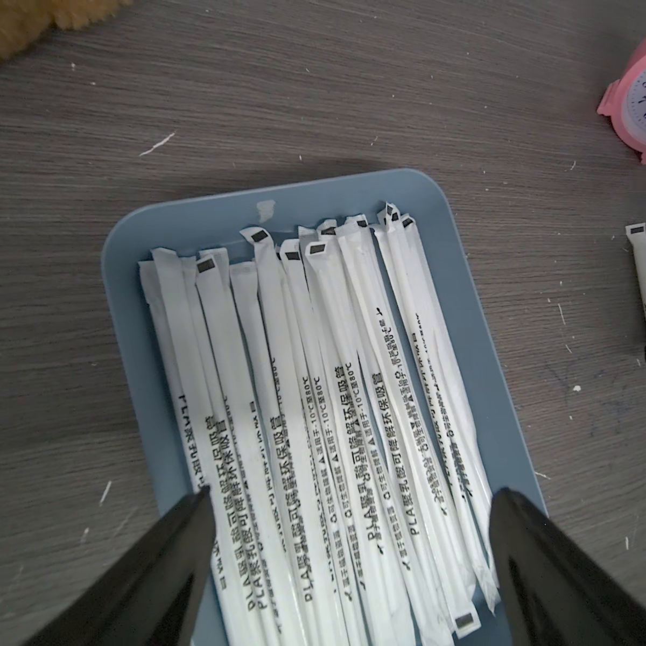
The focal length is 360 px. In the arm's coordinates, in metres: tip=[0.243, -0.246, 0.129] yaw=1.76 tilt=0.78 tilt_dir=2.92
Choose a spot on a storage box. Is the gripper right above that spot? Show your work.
Storage box: at (456, 291)
Going straight down, the gripper lands at: (269, 460)
Error right in the image ≈ 0.112 m
Error up in the image ≈ 0.094 m
Image right, in the arm's axes = (cos(yaw), sin(yaw)) = (cos(1.76), sin(1.76)) = (-0.188, 0.982)
Image up, in the arm's axes = (-sin(yaw), cos(yaw)) = (-0.982, -0.188)
Move = error right × image right + error up × image up = 0.112 × (-0.188, 0.982) + 0.094 × (-0.982, -0.188) = (-0.113, 0.092) m
Goal = tip + move = (0.243, -0.246) + (-0.113, 0.092) = (0.130, -0.154) m
Length of the move = √((-0.113)² + 0.092²) = 0.146 m
Lined up (within 0.02 m)? 0.146 ≥ 0.02, so no
